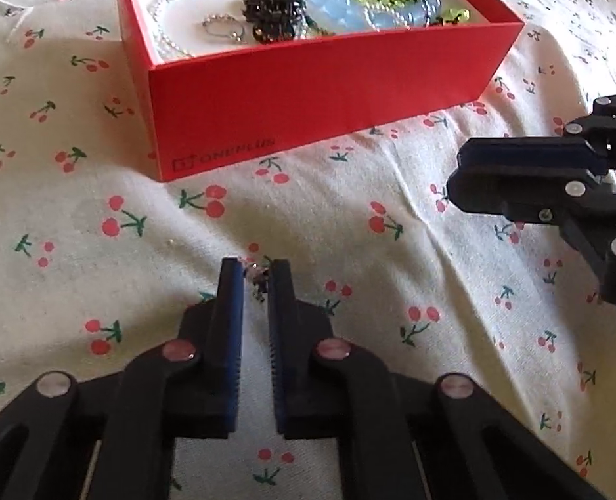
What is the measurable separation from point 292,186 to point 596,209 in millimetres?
107

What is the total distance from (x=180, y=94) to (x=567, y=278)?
18.6 cm

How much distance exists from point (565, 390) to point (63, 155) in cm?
22.6

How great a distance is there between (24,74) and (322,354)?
0.554 feet

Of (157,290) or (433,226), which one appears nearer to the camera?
(157,290)

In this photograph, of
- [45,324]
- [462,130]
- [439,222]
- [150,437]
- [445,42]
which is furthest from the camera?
[462,130]

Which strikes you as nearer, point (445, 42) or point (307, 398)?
point (307, 398)

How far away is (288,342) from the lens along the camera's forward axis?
8.8cm

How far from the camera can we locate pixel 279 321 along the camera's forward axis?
0.09 metres

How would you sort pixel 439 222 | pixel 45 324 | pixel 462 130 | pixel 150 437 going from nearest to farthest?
pixel 150 437 < pixel 45 324 < pixel 439 222 < pixel 462 130

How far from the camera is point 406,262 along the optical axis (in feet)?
0.50

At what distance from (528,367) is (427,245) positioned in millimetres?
70

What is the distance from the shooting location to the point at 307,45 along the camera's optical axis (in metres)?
0.11

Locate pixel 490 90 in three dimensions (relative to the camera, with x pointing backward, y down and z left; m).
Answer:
(-0.205, -0.086, -0.109)

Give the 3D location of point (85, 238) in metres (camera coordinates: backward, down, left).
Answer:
(-0.121, -0.002, 0.074)

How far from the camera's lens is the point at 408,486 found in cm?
5.4

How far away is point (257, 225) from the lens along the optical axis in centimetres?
14.5

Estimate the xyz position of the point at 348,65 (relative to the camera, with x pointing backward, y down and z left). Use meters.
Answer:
(-0.128, -0.063, -0.015)

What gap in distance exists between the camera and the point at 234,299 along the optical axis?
0.10 m

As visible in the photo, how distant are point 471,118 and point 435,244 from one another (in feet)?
0.27

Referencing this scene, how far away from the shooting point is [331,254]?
0.15m

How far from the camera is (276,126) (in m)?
0.14

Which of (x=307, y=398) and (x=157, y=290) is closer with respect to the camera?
(x=307, y=398)
